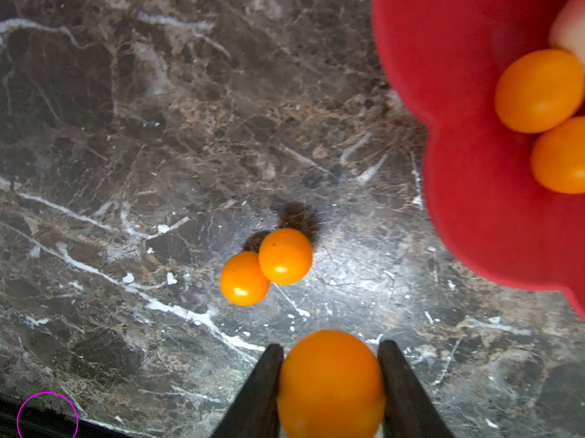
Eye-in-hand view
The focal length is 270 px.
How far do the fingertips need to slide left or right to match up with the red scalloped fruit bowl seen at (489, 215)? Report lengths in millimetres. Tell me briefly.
Best guess: 72 mm to the right.

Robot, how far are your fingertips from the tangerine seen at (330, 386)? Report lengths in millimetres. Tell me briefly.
It's 22 mm.

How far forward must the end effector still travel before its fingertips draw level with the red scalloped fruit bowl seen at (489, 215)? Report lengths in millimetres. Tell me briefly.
About 48 mm, forward only.

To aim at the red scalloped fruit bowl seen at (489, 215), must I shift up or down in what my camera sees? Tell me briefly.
The answer is up.

